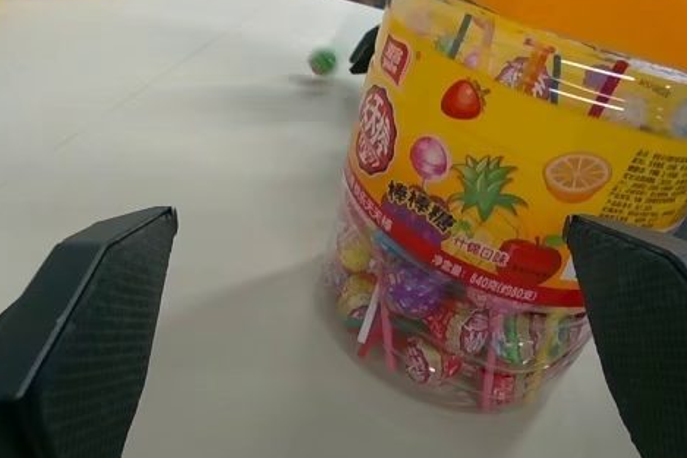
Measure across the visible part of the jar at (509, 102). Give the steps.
Actual size ≈ 12.4 cm
Edges: (386, 7), (673, 228)
Size in the image = sqrt((673 - 386)^2 + (228 - 7)^2) = 362 px
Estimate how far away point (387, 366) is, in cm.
25.2
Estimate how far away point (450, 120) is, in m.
0.181
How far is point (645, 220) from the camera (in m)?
0.183
